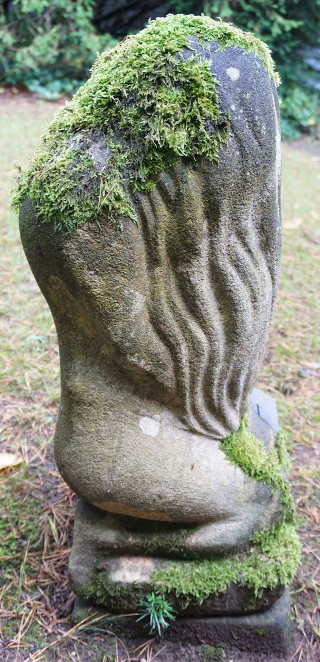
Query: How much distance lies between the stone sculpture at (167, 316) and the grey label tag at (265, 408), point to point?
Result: 347 mm
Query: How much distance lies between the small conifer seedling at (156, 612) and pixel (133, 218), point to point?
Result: 475 mm
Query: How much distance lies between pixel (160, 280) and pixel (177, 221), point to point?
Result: 67 mm
